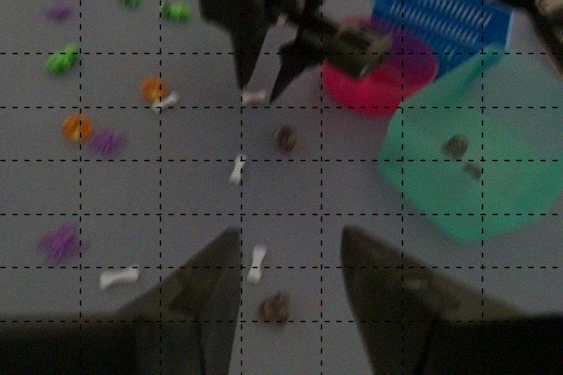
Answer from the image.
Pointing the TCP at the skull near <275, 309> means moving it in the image down.
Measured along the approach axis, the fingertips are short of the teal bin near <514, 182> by 22.1 cm.
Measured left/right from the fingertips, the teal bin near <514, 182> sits 24.1 cm right.
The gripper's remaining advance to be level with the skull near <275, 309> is 9.1 cm.
